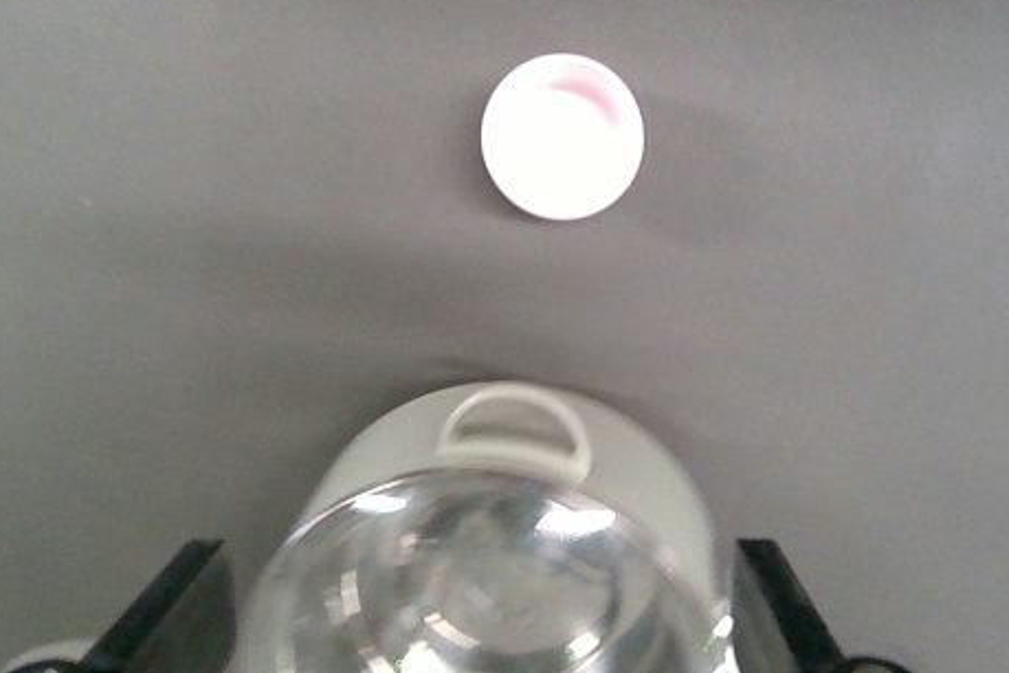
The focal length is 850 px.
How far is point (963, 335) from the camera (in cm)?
48.7
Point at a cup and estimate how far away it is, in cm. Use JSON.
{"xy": [563, 135], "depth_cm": 47.6}
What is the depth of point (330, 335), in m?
0.522
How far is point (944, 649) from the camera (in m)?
0.528
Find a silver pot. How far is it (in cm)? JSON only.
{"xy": [497, 619], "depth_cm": 52.6}
